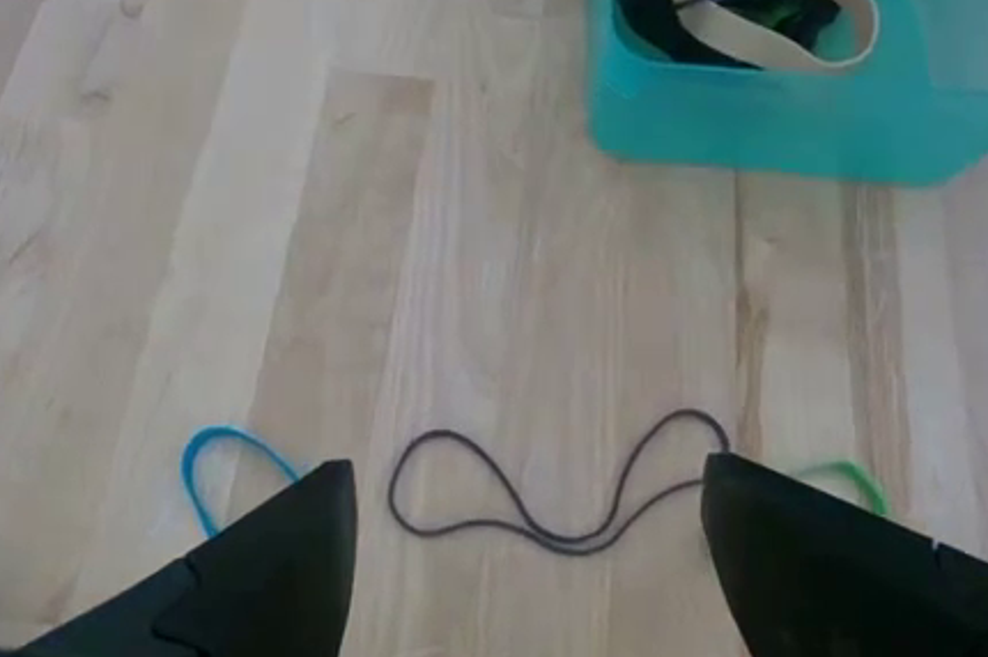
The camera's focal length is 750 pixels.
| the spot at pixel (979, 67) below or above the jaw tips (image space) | Above. |
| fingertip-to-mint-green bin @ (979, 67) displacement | Right 218 mm, up 62 mm, forward 250 mm. |
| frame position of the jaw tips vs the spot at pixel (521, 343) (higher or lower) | Lower. |
